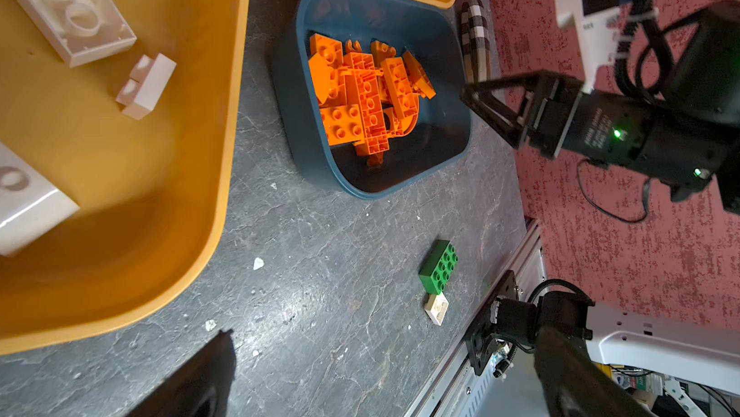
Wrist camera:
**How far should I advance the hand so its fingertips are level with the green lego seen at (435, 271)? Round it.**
approx. 9 inches

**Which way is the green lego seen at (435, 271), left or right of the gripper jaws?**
right

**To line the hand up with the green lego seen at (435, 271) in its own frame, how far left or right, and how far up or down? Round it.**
right 3 inches, down 8 inches

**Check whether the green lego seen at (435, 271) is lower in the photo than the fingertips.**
no

